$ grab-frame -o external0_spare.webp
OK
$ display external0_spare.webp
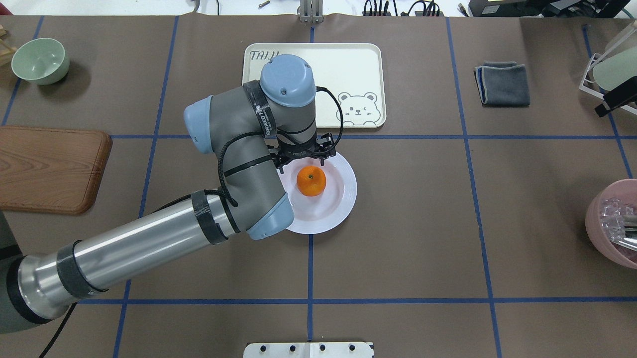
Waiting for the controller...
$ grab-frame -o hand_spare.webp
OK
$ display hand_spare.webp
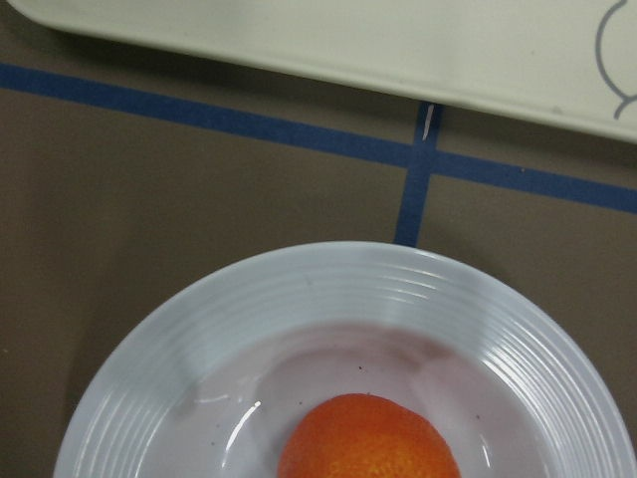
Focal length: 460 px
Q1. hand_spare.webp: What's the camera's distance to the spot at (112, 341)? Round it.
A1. Approximately 0.20 m

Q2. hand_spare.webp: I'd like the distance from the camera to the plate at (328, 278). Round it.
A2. Approximately 0.16 m

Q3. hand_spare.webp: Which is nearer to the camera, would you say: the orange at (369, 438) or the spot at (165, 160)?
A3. The orange at (369, 438)

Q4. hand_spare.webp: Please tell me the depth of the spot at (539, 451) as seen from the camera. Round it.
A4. Approximately 0.17 m

